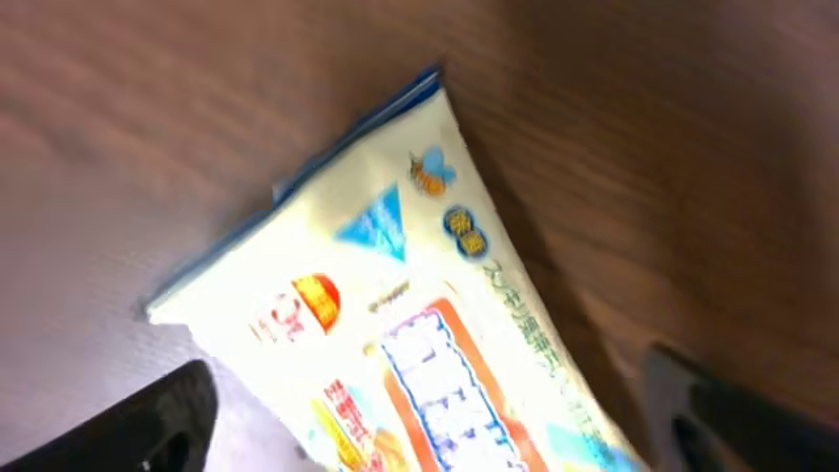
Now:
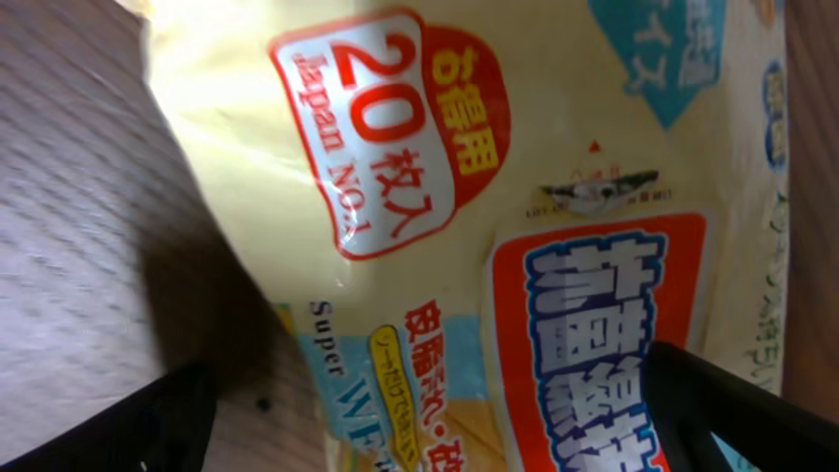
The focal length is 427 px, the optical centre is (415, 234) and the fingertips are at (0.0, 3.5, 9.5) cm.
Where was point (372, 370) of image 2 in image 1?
[317, 421]
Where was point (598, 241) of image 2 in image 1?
[407, 322]
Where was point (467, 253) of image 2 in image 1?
[349, 357]
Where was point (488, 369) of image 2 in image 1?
[387, 410]
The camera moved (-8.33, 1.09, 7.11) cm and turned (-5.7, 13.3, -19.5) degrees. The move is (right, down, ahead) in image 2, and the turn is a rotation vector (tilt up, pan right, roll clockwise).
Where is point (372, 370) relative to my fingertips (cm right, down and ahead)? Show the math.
Same point in image 1: (317, 421)
Lens distortion: small
Corrected for the turn = (317, 421) rotated by (5.7, -13.3, 19.5) degrees = (156, 326)
Shift in x = 156 - 372 = -216 px
Pixels from centre = 156 - 415 = -259 px
Depth = (focal length * move right - pixels from centre * move ahead) / shift = (427 * (-8.33) - (-259) * 7.11) / (-216) = (-3556.91 - (-1841.49)) / (-216) = -1715.42 / (-216) = 7.9 cm
Right of the camera = (x - centre x) * depth / focal length = (372 - 415) * 7.9 / 427 = -0.8 cm
Down from the camera = (y - centre y) * depth / focal length = (370 - 234) * 7.9 / 427 = 2.5 cm
Offset = (right, down, depth) - fingertips = (-0.8, 2.5, 7.9) - (0.0, 3.5, 9.5) = (-0.8, -1.0, -1.6) cm
If I closed now, would that point be between the fingertips? maybe
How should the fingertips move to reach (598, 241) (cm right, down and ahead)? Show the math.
Same point in image 1: (407, 322)
Lens distortion: small
Corrected for the turn = (407, 322) rotated by (5.7, -13.3, 19.5) degrees = (285, 257)
Shift in x = 285 - 598 = -313 px
Pixels from centre = 285 - 415 = -130 px
Depth = (focal length * move right - pixels from centre * move ahead) / shift = (427 * (-8.33) - (-130) * 7.11) / (-313) = (-3556.91 - (-924.3)) / (-313) = -2632.61 / (-313) = 8.4 cm
Right of the camera = (x - centre x) * depth / focal length = (598 - 415) * 8.4 / 427 = 3.6 cm
Down from the camera = (y - centre y) * depth / focal length = (241 - 234) * 8.4 / 427 = 0.1 cm
Offset = (right, down, depth) - fingertips = (3.6, 0.1, 8.4) - (0.0, 3.5, 9.5) = (3.6, -3.4, -1.1) cm
If I closed now, would that point be between the fingertips? no
